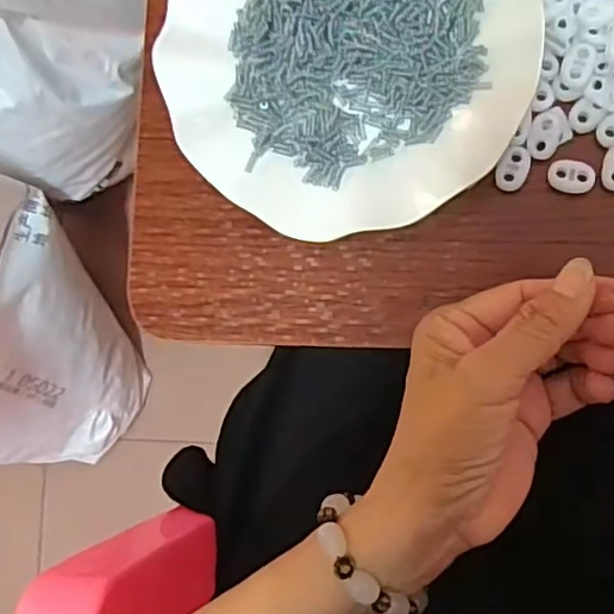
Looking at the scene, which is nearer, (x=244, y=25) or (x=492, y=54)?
(x=492, y=54)

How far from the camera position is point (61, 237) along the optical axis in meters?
0.801

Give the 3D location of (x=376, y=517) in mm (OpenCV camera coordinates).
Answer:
(28, 81, 251)

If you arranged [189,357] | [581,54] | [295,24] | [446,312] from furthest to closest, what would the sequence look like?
1. [189,357]
2. [295,24]
3. [581,54]
4. [446,312]

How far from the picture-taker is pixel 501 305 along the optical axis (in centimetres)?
26.3

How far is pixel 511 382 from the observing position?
228 mm

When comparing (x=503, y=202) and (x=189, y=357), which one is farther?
(x=189, y=357)

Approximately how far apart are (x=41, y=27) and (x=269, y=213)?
0.438 m

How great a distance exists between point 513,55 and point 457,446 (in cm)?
19.6

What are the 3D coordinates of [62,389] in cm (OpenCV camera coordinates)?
(-26.6, 9.6, 81.8)

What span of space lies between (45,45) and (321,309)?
0.470m

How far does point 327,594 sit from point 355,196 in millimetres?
182

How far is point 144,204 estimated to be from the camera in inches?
14.80

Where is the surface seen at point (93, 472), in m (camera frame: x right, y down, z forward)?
(-0.268, 0.220, 0.935)

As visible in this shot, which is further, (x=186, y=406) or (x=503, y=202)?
(x=186, y=406)

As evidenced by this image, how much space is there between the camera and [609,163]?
0.308 metres

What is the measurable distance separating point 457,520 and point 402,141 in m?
0.190

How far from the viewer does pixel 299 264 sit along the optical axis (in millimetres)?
354

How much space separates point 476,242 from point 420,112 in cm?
7.1

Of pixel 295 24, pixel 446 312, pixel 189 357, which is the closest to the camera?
pixel 446 312

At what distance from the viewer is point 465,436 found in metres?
0.229

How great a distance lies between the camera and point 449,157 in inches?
12.61

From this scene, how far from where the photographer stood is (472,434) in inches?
8.98
